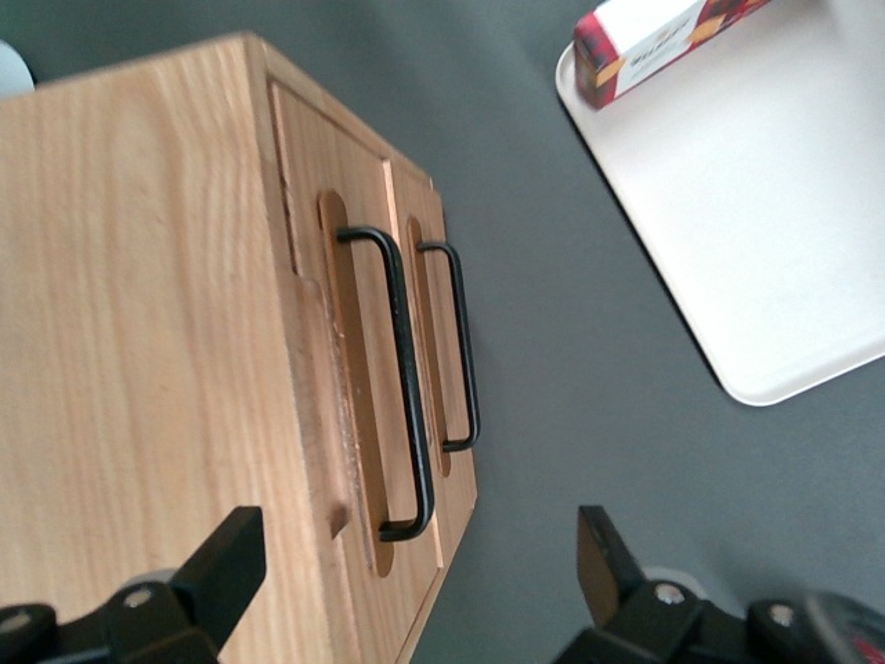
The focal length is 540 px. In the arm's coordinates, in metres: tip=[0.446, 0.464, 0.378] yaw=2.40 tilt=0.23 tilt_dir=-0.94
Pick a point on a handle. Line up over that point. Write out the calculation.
Handle: pixel (394, 531)
Spot straight below the gripper: (528, 351)
Gap right in the image ≈ -0.049 m
Gap up in the image ≈ -0.064 m
Image right, in the arm's axes = (cos(yaw), sin(yaw)) = (cos(2.40), sin(2.40)) = (-0.737, 0.675)
Image up, in the arm's axes = (-sin(yaw), cos(yaw)) = (-0.675, -0.737)
Move = gap right × image right + gap up × image up = -0.049 × (-0.737, 0.675) + (-0.064) × (-0.675, -0.737) = (0.079, 0.014) m
Goal = tip + move = (0.446, 0.464) + (0.079, 0.014) = (0.525, 0.478) m
Distance to move = √(0.079² + 0.014²) = 0.080 m
Lined up before the move (within 0.02 m)? 0.080 ≥ 0.02, so no
